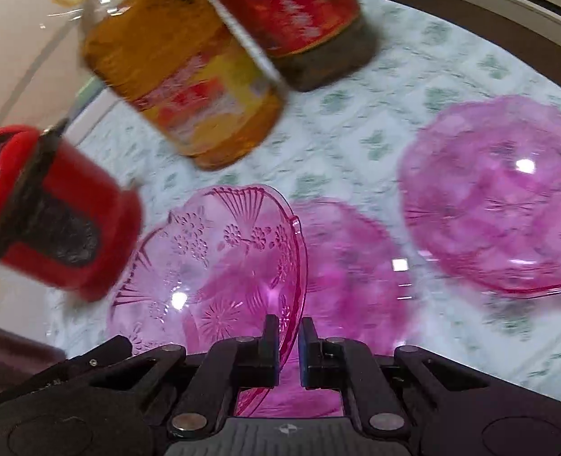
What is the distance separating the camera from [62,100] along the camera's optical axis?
4.518 feet

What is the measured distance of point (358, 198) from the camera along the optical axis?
1.006ft

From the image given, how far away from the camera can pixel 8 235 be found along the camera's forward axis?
327 millimetres

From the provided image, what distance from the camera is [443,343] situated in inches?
8.19

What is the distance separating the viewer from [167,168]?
1.728 feet

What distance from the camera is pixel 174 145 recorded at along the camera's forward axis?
0.44 metres

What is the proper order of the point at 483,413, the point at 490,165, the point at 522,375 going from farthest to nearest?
the point at 490,165, the point at 522,375, the point at 483,413

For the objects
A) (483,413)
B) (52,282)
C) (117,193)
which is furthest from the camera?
(117,193)

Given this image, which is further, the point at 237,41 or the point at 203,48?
the point at 237,41

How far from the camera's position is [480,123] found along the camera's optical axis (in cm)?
25.2

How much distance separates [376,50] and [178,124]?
11.15 inches

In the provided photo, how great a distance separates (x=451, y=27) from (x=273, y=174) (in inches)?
12.04

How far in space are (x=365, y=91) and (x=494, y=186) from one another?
200 mm

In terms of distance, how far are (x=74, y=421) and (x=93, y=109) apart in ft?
3.72

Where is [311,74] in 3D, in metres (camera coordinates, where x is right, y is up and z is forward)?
(0.039, 0.203, 0.410)

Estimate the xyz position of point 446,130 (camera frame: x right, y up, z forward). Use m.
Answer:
(0.144, 0.086, 0.259)

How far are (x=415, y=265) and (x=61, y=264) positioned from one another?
0.43 m

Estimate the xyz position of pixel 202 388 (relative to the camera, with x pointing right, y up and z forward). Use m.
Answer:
(-0.018, -0.036, 0.068)

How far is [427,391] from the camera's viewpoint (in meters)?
0.06

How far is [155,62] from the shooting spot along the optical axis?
321mm

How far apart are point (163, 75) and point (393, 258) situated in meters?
0.30

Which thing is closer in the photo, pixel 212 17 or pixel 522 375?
pixel 522 375

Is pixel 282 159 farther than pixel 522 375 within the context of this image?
Yes
